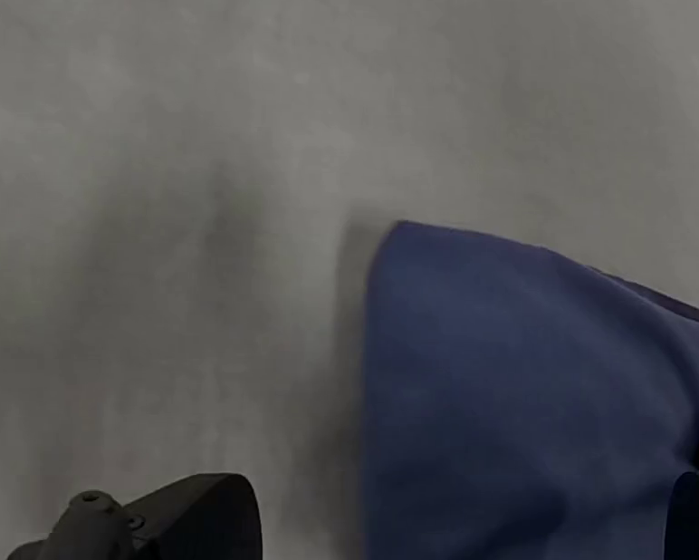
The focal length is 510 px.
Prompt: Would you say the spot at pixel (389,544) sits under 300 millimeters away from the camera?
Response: Yes

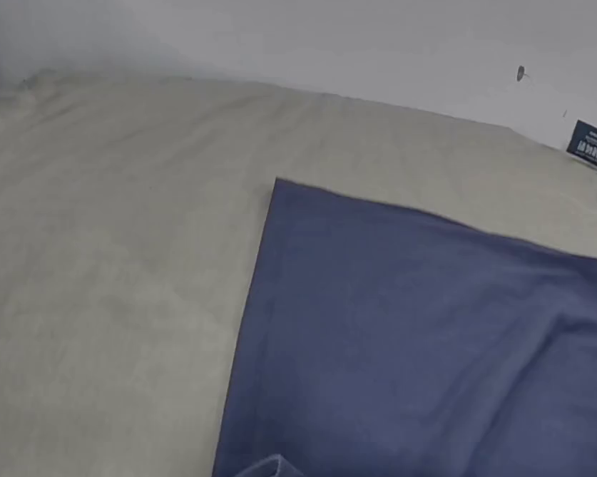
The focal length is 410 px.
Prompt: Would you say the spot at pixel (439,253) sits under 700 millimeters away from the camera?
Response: Yes

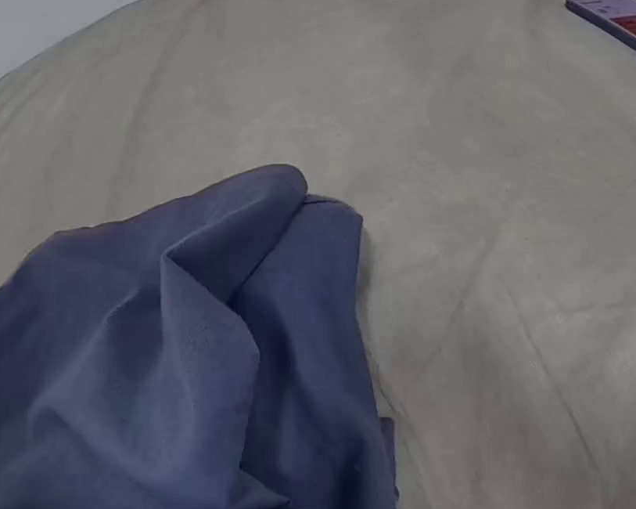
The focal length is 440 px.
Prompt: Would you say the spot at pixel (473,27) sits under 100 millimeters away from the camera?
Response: No

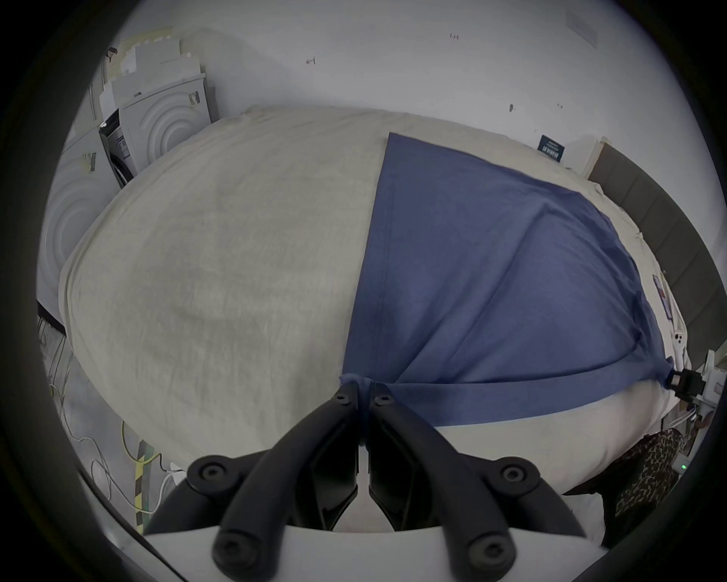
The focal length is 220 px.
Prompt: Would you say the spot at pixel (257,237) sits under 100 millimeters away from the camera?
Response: No

